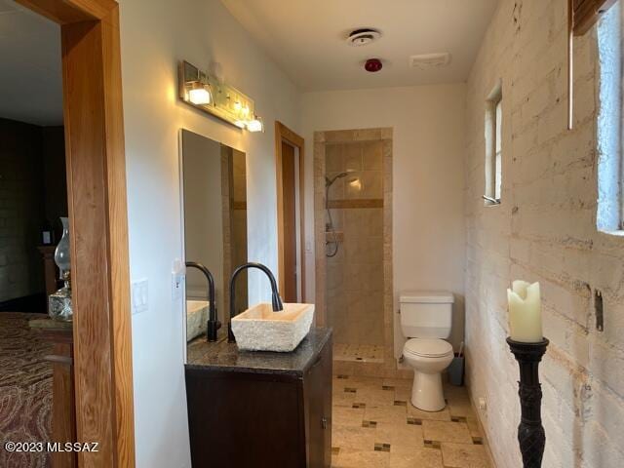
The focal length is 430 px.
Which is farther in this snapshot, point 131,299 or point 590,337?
point 131,299

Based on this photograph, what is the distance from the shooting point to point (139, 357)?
5.02 ft

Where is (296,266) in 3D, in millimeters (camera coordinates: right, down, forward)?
(-137, 297, 3904)

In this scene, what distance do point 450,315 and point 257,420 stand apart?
7.38 feet

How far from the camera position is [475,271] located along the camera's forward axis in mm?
3139

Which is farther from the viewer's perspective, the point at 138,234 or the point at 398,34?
the point at 398,34

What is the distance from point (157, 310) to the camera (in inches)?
64.6

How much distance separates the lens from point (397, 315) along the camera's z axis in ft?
12.7

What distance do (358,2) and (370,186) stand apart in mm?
2495

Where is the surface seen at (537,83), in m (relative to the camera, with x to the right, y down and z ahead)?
(0.84, -0.56, 1.61)

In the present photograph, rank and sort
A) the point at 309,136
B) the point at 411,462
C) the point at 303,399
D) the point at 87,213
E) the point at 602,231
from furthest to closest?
the point at 309,136 → the point at 411,462 → the point at 303,399 → the point at 87,213 → the point at 602,231

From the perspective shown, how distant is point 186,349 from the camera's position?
1.86 metres

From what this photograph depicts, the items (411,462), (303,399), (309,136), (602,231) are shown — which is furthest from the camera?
(309,136)

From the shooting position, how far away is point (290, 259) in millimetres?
3707

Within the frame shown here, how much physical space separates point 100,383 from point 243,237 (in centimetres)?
126

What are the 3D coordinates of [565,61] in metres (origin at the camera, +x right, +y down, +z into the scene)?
(0.77, -0.53, 1.32)

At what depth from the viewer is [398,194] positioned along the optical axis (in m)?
3.87

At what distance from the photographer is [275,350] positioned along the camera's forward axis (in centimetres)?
198

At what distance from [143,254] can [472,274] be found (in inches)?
99.8

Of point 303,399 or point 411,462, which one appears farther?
point 411,462

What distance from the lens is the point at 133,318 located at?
4.90 feet

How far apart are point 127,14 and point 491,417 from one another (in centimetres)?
263

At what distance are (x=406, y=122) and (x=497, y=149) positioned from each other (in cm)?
136
